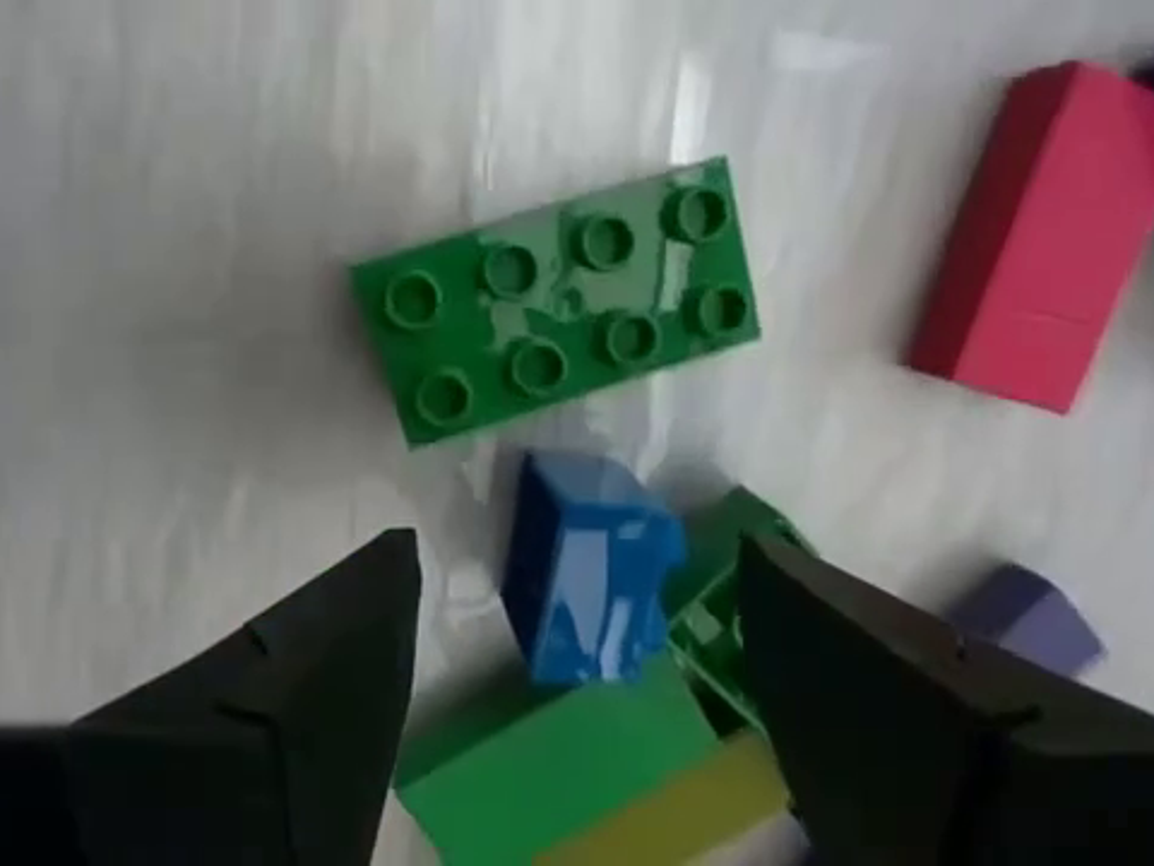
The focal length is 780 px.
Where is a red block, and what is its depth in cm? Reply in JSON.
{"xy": [1092, 135], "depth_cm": 14.1}
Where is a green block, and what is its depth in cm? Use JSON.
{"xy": [568, 299], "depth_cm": 12.9}
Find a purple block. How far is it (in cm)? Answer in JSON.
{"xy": [1018, 612], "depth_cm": 16.7}
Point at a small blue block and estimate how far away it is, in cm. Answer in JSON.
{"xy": [595, 552], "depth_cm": 13.0}
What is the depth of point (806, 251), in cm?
15.3
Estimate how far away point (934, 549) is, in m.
0.17
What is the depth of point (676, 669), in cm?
15.2
